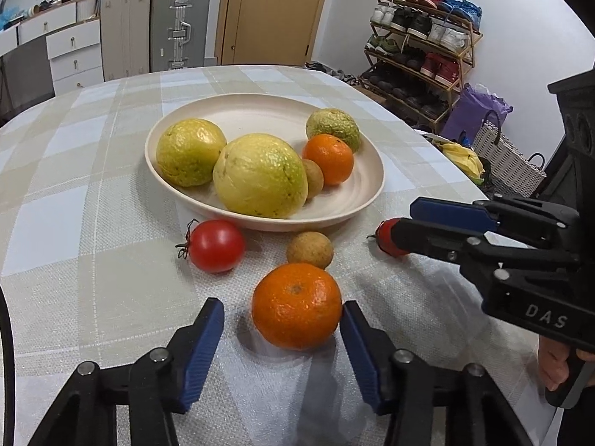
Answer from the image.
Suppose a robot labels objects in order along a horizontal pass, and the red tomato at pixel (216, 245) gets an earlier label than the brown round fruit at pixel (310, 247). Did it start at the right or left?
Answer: left
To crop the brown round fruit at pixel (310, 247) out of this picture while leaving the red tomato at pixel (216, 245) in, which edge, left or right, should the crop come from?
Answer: right
